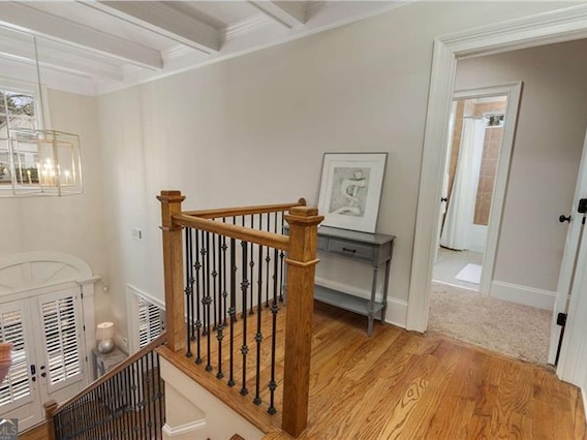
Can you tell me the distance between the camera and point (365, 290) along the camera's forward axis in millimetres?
2706

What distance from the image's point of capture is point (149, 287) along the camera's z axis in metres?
4.94

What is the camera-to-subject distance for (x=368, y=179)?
2.56m

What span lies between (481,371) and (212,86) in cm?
366

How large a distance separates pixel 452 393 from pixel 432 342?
0.54 meters

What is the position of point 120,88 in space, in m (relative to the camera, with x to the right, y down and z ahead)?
(-2.66, -2.03, 4.73)

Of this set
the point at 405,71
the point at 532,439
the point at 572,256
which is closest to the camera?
the point at 532,439

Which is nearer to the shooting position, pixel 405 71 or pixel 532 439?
pixel 532 439

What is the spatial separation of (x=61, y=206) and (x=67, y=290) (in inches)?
57.5

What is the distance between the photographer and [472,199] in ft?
17.1

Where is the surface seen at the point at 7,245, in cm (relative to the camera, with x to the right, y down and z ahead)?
(-425, 38, 452)

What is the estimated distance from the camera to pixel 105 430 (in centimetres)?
373

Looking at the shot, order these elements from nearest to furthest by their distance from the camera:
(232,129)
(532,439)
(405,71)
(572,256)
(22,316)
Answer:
(532,439), (572,256), (405,71), (232,129), (22,316)

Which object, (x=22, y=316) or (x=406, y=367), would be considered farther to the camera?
(x=22, y=316)

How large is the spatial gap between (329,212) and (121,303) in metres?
4.74

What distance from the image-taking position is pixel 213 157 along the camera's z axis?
12.3 ft

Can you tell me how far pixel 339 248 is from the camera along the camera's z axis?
249 centimetres

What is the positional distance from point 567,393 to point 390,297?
113 centimetres

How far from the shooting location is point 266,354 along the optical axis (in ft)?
7.11

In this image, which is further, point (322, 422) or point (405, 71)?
point (405, 71)

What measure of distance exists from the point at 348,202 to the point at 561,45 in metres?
2.33

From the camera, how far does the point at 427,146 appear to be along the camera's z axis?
7.47 feet

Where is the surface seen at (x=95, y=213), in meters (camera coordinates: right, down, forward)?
(-3.53, -0.12, 5.47)
